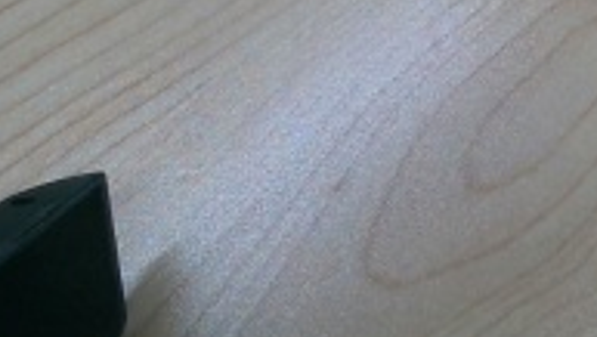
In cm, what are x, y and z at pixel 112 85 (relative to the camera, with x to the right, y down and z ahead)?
(-3.1, -1.4, 11.8)

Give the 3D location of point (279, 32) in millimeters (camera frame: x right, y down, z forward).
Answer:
(-3, -24, 119)

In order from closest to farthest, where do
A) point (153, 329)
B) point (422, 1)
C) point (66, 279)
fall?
point (66, 279), point (153, 329), point (422, 1)

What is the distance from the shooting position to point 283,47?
0.12 m

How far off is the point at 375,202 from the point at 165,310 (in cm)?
3.5

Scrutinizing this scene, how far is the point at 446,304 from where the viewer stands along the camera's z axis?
9.5cm

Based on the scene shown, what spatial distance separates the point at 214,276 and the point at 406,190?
0.03m

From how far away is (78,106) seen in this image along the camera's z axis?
11.7 centimetres

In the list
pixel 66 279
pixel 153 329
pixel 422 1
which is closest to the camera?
pixel 66 279

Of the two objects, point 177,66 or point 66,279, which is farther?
point 177,66

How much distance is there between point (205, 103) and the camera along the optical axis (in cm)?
11.4

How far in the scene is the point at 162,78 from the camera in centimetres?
11.7

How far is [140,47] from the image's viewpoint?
4.75 inches

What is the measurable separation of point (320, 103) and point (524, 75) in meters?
0.04

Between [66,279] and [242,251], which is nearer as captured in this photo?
[66,279]

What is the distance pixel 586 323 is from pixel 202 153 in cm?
6.4

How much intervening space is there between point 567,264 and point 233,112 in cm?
5.8

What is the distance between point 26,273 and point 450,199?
0.06 m

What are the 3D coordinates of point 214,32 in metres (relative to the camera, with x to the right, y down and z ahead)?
(-0.014, -0.024, 0.121)

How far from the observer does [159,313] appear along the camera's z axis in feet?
0.33

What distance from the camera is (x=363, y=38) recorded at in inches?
4.59

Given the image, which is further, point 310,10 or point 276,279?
point 310,10

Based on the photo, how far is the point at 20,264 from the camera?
2.74 inches
